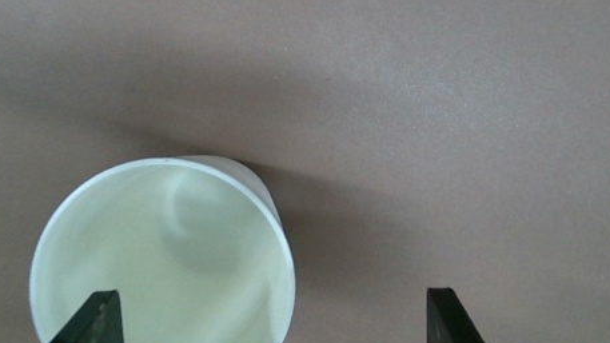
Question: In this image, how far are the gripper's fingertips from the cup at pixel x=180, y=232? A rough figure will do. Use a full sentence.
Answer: The gap between the jaw tips and the cup at pixel x=180, y=232 is about 8 cm.

